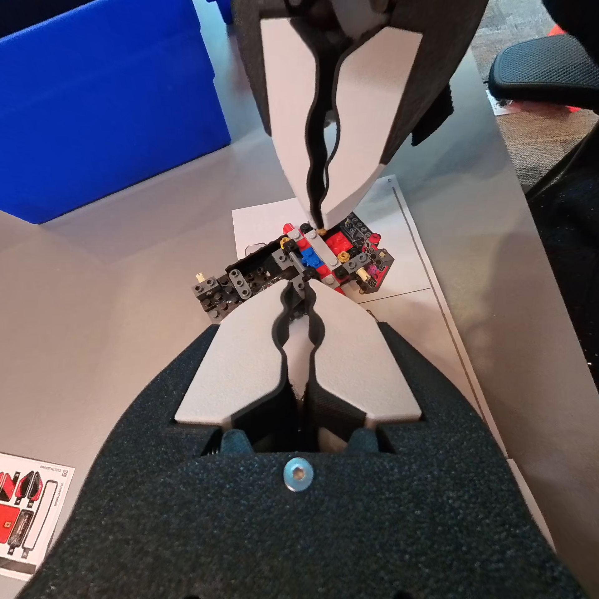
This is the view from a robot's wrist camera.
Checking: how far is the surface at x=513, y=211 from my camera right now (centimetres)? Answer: Depth: 17.2 cm.
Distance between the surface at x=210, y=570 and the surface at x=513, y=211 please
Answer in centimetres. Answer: That's roughly 23.2 cm.
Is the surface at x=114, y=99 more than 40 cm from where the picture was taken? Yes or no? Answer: no
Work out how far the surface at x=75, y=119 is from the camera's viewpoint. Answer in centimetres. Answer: It's roughly 16.2 cm from the lens.
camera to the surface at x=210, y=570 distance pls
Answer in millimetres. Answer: That's 39 mm.
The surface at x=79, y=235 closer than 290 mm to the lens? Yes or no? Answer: yes
